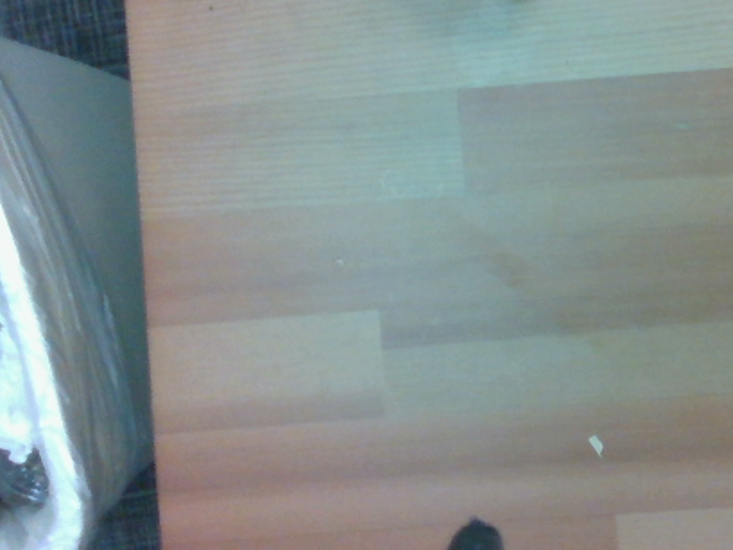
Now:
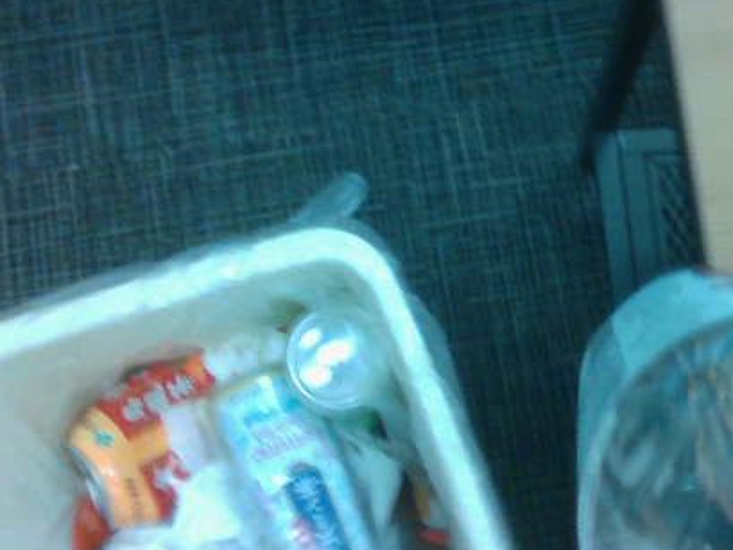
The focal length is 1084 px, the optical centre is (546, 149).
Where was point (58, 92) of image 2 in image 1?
out of view
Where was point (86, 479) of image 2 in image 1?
out of view
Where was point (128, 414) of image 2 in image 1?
out of view
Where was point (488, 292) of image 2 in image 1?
hidden
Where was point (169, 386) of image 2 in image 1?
out of view
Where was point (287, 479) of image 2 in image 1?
out of view
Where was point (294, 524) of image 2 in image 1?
out of view
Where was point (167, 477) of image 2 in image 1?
out of view
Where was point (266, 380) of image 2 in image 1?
out of view
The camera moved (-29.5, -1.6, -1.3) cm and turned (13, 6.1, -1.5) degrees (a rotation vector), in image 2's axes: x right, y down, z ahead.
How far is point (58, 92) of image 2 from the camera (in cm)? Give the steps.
In image 1: out of view, so can't triangulate
Depth by eye ≈ 96.9 cm
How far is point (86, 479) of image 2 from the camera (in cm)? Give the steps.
In image 1: out of view, so can't triangulate
Depth by eye ≈ 56.9 cm
